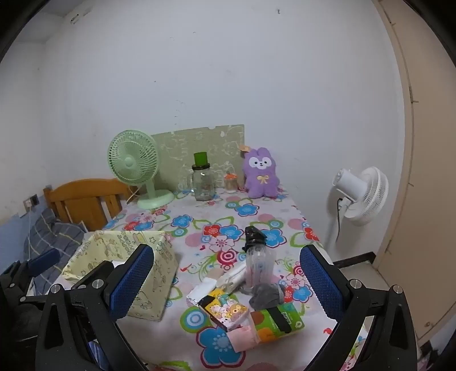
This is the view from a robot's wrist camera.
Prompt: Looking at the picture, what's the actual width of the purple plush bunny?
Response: about 12.2 centimeters

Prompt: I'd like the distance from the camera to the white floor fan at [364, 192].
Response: about 59.8 centimeters

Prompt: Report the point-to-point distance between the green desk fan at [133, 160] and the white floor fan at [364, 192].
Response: about 94.5 centimeters

